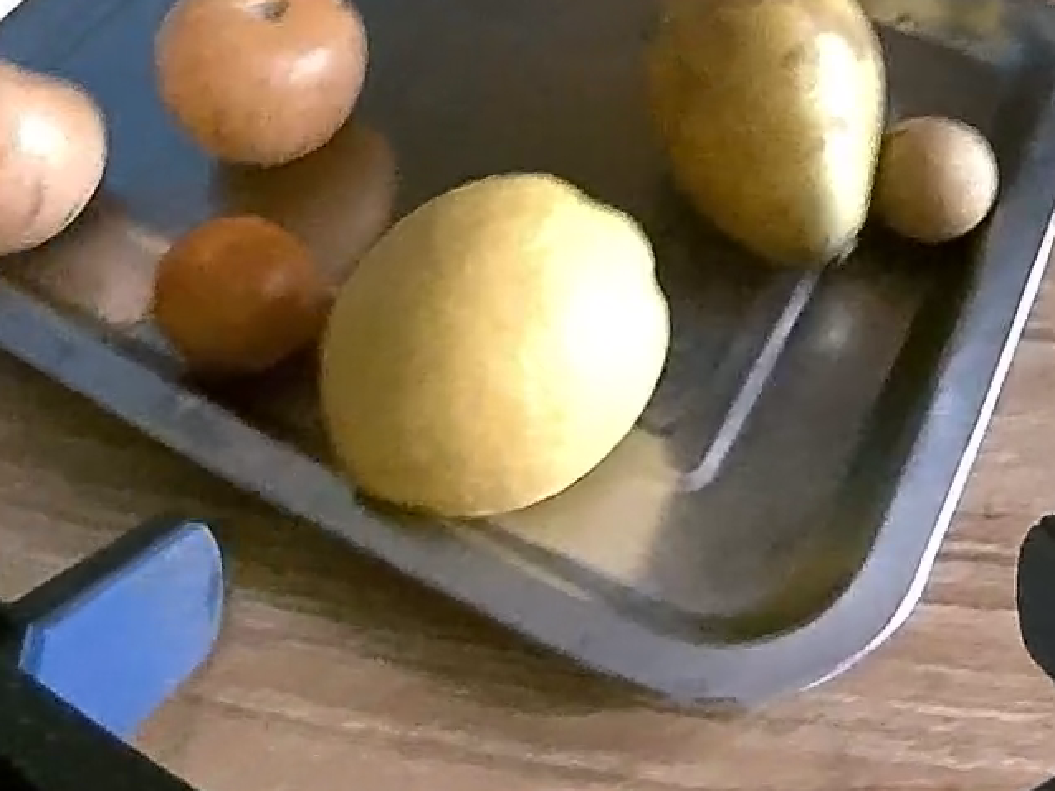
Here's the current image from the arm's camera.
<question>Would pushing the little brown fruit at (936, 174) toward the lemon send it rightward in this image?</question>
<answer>no</answer>
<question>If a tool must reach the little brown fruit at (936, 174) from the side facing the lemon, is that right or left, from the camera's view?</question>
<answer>left</answer>
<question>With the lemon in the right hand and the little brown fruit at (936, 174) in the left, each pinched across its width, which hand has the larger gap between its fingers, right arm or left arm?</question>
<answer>right arm</answer>
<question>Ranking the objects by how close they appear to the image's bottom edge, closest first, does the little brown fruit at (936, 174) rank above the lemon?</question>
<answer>no</answer>
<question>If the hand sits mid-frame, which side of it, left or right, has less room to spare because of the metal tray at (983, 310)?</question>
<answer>right</answer>
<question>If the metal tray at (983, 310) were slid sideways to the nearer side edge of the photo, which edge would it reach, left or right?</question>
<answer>right</answer>
